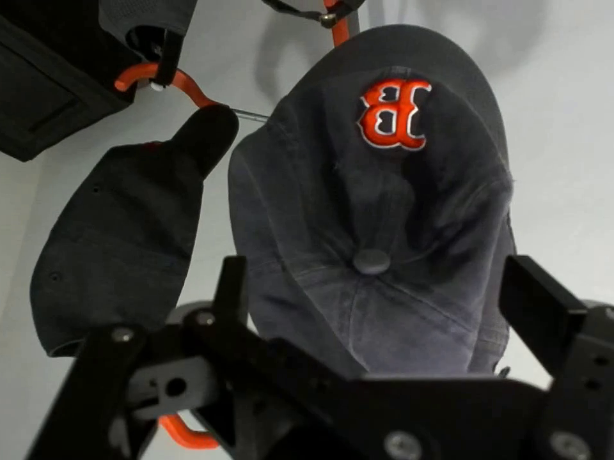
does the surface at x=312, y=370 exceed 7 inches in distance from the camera Nope.
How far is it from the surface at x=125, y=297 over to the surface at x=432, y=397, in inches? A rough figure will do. 12 inches.
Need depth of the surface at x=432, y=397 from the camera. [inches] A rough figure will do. 4 inches.
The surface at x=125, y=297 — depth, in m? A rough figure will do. 0.35 metres.
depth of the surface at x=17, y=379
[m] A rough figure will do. 1.19 metres.
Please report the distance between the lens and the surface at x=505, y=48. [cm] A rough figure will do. 74 centimetres.
